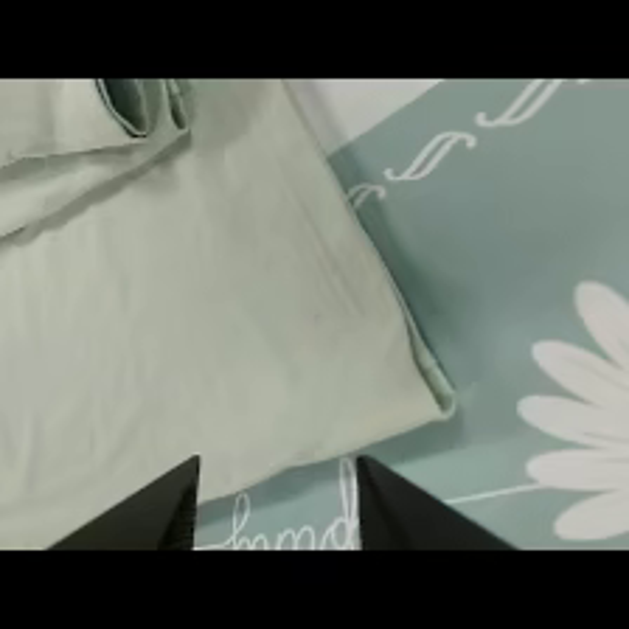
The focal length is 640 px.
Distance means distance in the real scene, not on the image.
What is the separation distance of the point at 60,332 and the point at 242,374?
13.6 cm

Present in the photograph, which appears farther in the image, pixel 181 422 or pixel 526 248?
pixel 181 422

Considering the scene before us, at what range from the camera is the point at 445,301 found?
23.0 centimetres

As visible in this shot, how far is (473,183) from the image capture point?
0.704 feet

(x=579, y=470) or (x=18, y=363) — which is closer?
(x=579, y=470)

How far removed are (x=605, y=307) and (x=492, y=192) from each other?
5.1cm

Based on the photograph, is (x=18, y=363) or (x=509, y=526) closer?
(x=509, y=526)

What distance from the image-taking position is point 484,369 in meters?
0.23

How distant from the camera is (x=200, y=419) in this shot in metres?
0.32

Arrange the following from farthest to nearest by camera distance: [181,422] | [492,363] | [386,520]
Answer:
1. [181,422]
2. [492,363]
3. [386,520]

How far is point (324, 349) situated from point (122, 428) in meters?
0.15

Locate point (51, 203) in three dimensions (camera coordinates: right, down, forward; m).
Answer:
(-0.119, -0.079, 0.347)

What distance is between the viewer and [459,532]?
141mm

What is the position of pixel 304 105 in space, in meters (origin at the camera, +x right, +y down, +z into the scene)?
(0.012, -0.093, 0.244)

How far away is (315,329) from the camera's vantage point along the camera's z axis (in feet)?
0.88

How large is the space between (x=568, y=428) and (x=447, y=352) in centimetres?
4.7

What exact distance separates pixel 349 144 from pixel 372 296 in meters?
0.06

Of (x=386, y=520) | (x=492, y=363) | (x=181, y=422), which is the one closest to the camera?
(x=386, y=520)

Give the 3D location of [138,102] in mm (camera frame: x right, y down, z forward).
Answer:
(-61, -112, 291)

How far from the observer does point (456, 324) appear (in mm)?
230

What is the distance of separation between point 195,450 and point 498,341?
16.8 cm

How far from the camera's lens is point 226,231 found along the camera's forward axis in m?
0.28

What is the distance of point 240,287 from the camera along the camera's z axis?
0.28 meters
